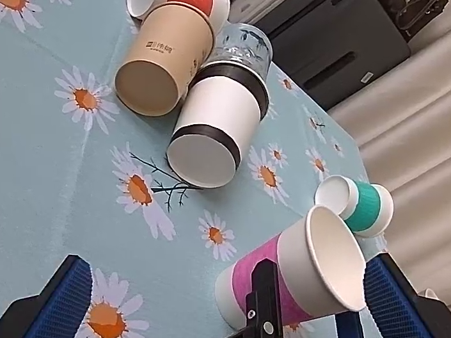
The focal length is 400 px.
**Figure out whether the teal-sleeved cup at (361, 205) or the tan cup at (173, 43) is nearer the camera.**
The tan cup

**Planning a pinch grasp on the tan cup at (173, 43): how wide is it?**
2.1 in

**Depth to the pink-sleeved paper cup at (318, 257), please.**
9.3 in

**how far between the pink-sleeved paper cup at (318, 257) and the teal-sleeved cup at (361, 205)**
9.7 in

